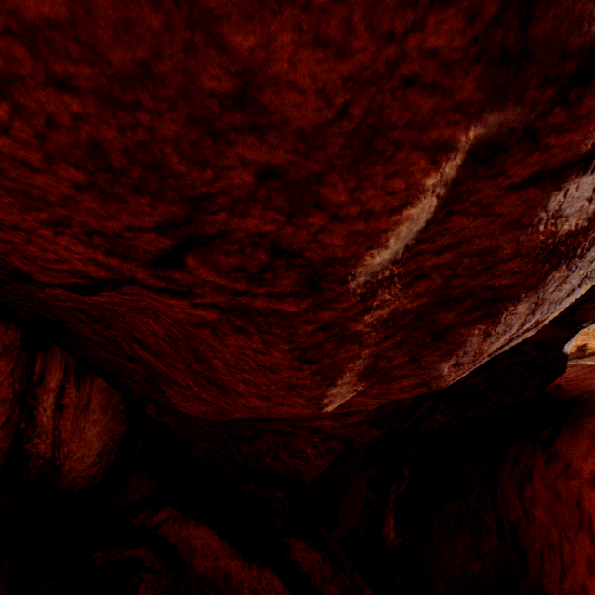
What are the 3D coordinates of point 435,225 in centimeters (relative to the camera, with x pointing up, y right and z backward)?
(49, 94, -203)

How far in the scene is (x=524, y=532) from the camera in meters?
5.80

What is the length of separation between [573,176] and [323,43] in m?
1.85

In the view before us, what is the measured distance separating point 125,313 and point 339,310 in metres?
2.39

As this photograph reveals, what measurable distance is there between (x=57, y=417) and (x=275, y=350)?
18.7ft

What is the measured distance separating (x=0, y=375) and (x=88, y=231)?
18.3 ft

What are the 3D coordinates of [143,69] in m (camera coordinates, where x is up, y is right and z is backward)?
(0.94, -0.63, -1.23)

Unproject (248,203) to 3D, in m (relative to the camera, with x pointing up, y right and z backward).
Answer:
(0.53, -0.27, -1.67)

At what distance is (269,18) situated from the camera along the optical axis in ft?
3.80

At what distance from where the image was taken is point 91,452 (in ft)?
19.8

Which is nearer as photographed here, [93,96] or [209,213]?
[93,96]

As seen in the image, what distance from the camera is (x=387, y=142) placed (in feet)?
4.94

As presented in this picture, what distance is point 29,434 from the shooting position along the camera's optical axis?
5516 mm

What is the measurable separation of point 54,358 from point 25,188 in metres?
5.66

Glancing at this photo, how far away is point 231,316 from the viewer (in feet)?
7.96

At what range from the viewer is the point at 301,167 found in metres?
1.57

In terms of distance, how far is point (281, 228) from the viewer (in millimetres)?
1805

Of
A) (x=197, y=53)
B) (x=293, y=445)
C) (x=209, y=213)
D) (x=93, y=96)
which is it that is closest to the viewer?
(x=197, y=53)

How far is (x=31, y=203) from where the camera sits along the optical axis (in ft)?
5.45

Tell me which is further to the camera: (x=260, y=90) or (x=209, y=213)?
(x=209, y=213)

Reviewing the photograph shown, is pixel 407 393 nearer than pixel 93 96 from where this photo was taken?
No

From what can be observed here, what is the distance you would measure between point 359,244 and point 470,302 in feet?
5.35

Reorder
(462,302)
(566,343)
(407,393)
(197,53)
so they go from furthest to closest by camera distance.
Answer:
(566,343), (407,393), (462,302), (197,53)
